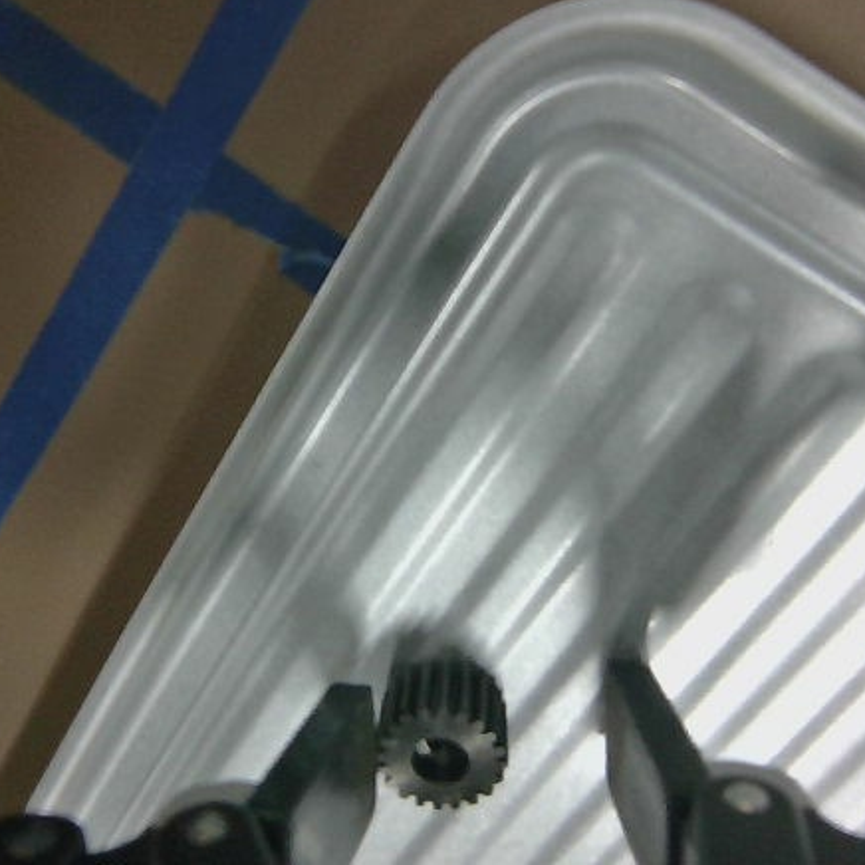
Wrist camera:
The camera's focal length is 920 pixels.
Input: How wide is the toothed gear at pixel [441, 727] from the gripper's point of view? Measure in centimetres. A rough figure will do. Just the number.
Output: 2
